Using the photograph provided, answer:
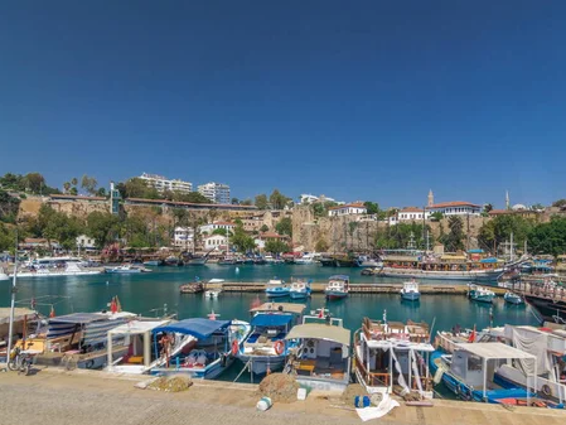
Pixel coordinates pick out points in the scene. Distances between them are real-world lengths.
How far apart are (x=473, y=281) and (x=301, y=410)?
45.7m

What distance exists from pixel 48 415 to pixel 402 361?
30.2ft

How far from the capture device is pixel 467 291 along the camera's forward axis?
3657 cm

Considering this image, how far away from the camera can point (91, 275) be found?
56.4m

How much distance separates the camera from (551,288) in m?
23.5

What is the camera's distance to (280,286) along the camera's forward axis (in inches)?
1404

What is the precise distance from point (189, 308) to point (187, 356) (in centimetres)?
1636

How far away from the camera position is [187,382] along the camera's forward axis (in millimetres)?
9912

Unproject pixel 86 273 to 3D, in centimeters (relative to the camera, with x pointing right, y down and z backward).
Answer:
(-2806, 871, -5730)

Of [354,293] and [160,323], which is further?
[354,293]

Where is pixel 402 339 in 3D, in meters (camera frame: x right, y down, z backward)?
(3.62, 3.85, -11.48)

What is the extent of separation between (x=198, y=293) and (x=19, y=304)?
1402 cm

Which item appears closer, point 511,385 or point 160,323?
point 511,385

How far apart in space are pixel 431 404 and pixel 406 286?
26.5 meters

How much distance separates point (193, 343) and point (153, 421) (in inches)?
319

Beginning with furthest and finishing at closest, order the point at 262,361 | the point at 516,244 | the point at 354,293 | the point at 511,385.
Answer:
the point at 516,244
the point at 354,293
the point at 262,361
the point at 511,385

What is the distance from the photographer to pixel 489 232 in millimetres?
73988

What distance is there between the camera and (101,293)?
1525 inches

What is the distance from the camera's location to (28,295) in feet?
121

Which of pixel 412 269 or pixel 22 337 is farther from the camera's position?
pixel 412 269

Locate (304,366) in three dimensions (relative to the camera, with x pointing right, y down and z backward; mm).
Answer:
(693, 4836, -12141)

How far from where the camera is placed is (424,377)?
10.8m

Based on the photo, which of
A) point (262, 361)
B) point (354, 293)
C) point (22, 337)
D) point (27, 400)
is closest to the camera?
point (27, 400)
